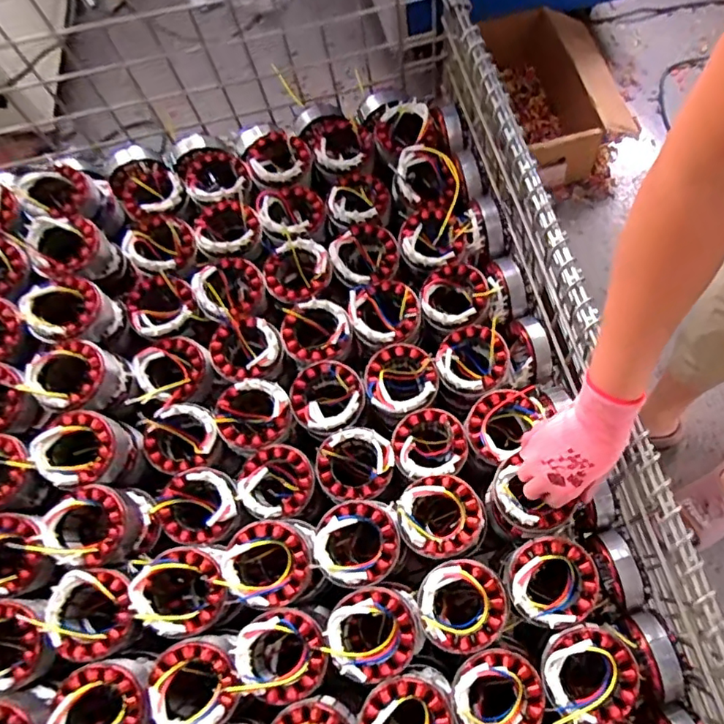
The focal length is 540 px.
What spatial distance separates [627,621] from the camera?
1.558 feet

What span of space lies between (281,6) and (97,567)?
67.5cm

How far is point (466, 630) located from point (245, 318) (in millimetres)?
461

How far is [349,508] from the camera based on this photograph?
0.546 meters

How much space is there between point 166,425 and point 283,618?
11.21 inches

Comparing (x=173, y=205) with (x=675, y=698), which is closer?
(x=675, y=698)

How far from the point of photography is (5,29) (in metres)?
0.724

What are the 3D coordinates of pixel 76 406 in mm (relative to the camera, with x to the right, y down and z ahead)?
(-313, 59, 658)

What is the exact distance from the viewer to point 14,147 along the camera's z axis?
1.018 meters

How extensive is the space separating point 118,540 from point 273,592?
174 millimetres

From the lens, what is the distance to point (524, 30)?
4.048 ft

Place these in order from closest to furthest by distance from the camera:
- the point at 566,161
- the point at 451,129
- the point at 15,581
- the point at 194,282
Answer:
the point at 15,581, the point at 194,282, the point at 451,129, the point at 566,161

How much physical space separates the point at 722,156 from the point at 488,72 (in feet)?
1.480

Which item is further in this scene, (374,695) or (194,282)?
(194,282)

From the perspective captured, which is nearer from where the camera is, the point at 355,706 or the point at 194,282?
the point at 355,706

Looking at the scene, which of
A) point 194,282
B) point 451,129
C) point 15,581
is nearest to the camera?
point 15,581

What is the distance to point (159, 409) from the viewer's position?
0.679 m

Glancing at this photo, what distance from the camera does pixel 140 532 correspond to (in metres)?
0.608

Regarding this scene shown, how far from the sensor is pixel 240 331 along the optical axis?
2.371ft

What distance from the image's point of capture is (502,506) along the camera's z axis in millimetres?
510

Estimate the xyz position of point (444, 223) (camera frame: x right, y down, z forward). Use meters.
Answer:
(0.113, -0.172, 0.717)

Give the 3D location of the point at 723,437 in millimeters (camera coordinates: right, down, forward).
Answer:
(668, 140, 887)

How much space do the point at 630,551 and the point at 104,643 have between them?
533mm
